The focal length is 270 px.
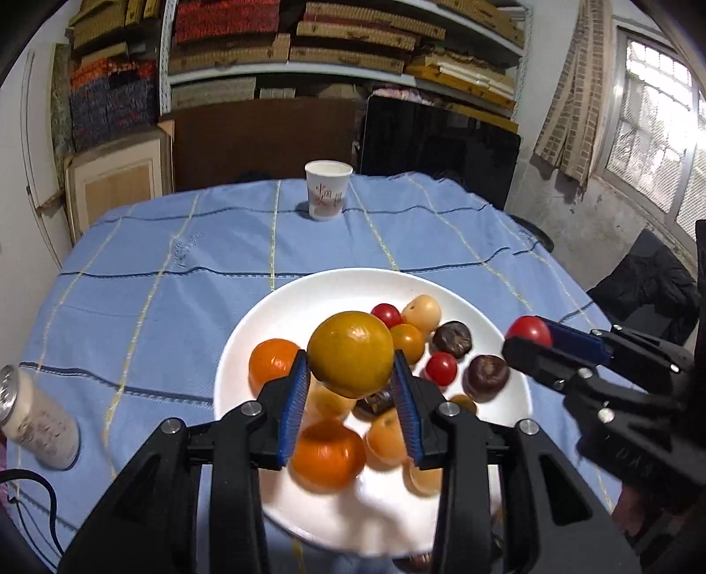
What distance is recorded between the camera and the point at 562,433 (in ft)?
0.60

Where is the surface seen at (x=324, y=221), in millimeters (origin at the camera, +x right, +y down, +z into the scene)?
(-39, -110, 421)

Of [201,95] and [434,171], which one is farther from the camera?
[434,171]

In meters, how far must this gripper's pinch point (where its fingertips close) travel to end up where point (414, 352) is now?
0.10

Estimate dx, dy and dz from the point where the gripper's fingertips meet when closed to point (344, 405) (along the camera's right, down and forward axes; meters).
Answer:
(-0.003, 0.040, 0.036)

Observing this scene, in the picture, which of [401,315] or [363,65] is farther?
[363,65]

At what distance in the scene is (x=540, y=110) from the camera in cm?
104.3

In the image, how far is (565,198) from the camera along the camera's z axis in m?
1.09

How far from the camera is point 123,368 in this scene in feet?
0.61

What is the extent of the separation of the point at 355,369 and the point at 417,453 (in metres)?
0.04

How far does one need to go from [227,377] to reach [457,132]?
1.44 m

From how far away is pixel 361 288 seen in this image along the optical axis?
0.899ft

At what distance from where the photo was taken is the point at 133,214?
38.1 cm

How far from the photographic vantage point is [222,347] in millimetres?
229

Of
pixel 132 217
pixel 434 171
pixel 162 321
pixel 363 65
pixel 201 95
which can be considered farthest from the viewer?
pixel 434 171

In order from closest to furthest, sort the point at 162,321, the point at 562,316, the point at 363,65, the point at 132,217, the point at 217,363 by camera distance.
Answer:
the point at 217,363 → the point at 162,321 → the point at 562,316 → the point at 132,217 → the point at 363,65

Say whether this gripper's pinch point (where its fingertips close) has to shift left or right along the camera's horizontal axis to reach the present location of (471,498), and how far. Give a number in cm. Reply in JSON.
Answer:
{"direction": "right", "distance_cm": 2.8}

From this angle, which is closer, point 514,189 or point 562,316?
point 562,316

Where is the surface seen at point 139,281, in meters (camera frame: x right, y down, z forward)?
(-0.268, -0.012, 0.272)

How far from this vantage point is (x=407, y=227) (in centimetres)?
43.5

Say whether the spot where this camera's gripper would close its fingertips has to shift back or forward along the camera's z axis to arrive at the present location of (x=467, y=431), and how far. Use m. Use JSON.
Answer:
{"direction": "back", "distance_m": 0.065}

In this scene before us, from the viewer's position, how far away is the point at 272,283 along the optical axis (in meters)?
0.30

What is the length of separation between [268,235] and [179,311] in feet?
0.57

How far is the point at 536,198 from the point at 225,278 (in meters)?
1.72

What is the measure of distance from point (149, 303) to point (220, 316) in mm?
99

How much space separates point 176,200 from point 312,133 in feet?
2.72

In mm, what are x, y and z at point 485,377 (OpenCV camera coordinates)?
(118, 75, 205)
